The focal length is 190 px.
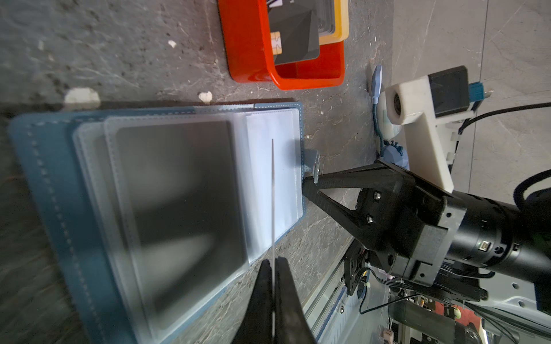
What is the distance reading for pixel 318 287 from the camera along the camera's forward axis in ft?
0.778

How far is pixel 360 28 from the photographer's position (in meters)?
0.307

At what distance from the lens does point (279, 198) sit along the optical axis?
155 mm

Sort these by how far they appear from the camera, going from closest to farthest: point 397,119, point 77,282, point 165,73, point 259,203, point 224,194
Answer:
point 77,282
point 165,73
point 224,194
point 259,203
point 397,119

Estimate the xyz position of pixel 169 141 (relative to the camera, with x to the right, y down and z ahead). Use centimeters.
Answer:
(-5.0, -0.9, 9.1)

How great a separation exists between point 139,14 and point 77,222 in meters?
0.082

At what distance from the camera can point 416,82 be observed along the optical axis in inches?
5.59

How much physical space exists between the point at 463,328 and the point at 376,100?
0.711m

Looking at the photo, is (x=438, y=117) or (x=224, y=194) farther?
(x=438, y=117)

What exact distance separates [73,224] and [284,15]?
132 millimetres

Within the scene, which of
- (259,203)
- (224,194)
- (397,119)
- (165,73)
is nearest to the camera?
(165,73)

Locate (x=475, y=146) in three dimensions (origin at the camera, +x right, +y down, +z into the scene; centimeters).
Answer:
(50.1, -3.9, 48.1)

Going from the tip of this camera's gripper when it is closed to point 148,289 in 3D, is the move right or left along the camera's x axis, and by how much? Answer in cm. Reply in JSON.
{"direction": "left", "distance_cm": 5.4}

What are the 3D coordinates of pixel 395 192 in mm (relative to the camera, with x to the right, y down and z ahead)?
(97, 22, 156)

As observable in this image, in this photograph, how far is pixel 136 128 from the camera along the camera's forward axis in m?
0.081

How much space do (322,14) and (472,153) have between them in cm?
60.1

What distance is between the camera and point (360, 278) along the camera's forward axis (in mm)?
328

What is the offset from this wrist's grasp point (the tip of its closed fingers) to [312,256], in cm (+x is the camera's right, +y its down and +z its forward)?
(4.4, 4.9, 12.6)

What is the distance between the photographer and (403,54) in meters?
0.539

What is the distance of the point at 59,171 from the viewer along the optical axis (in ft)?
0.212

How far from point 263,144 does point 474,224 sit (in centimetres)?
17.3

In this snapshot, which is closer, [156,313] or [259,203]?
[156,313]

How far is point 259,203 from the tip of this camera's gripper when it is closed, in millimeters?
50

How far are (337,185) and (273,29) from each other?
124mm

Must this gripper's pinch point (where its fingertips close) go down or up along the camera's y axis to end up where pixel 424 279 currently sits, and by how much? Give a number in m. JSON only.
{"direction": "down", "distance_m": 0.026}

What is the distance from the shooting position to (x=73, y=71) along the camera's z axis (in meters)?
0.069

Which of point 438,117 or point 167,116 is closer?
point 167,116
